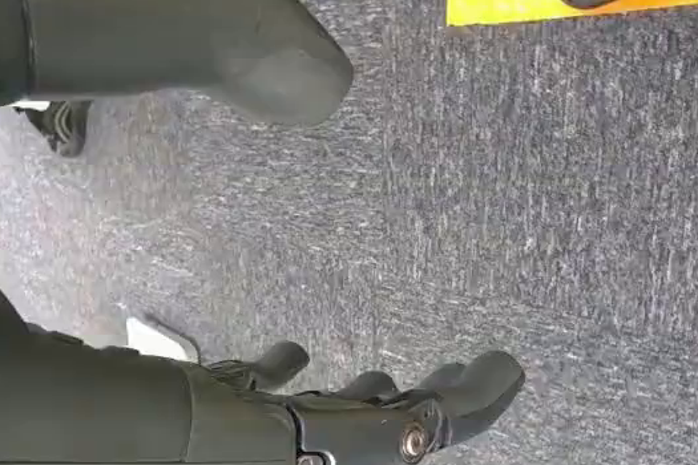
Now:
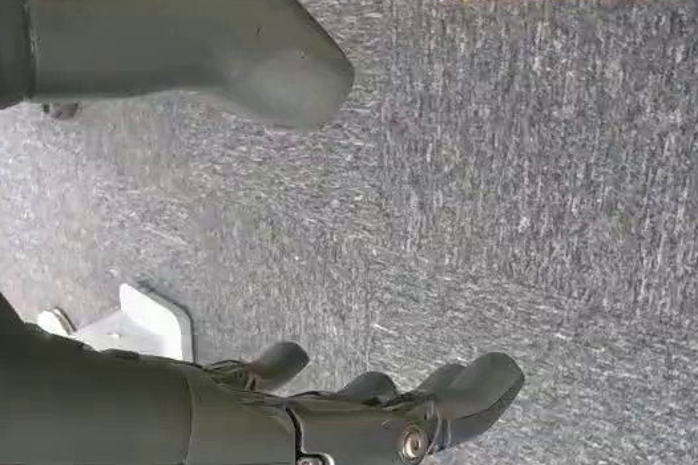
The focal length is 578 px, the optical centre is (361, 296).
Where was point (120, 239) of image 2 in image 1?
[127, 273]
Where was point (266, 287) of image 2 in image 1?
[273, 317]
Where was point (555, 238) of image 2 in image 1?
[561, 257]
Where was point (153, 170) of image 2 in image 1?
[159, 204]
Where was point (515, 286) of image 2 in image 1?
[523, 307]
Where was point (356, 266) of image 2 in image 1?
[363, 292]
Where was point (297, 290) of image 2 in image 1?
[303, 318]
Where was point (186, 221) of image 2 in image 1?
[192, 253]
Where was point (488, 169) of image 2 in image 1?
[492, 191]
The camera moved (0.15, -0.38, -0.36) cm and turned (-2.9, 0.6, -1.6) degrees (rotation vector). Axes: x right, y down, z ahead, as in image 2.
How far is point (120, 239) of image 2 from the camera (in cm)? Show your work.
In image 1: (127, 273)
Lens distortion: small
With the camera's turn undone = (127, 273) rotated by (2.9, -0.6, 1.6) degrees = (120, 237)
Parallax in y = 237 - 239 = -2 px, too small to triangulate
Depth by eye ≈ 146.1 cm
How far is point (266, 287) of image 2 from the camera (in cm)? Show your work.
In image 1: (273, 317)
Lens distortion: small
With the camera's turn undone = (273, 317) rotated by (2.9, -0.6, 1.6) degrees = (267, 285)
Parallax in y = 285 - 287 = -2 px, too small to triangulate
Depth by eye ≈ 108.4 cm
